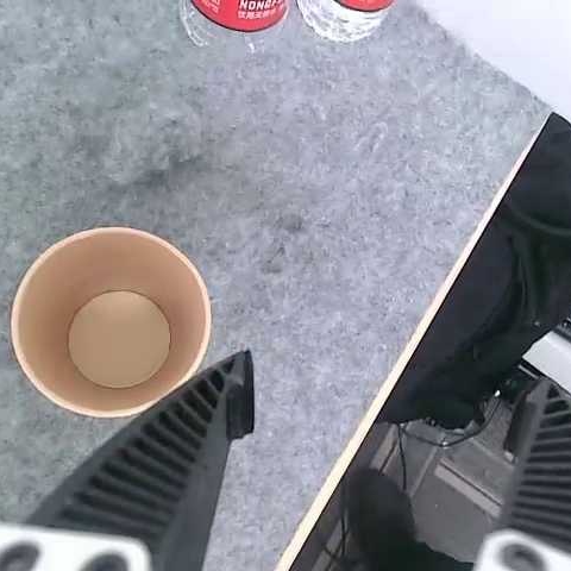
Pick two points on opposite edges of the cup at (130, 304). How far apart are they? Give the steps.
Real size ≈ 7.5 cm
Opposite edges: (27, 376), (191, 264)
Size in the image = √((191 - 27)² + (376 - 264)²) = 199 px
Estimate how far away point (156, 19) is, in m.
0.337
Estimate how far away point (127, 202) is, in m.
0.310
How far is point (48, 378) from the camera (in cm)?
21.5
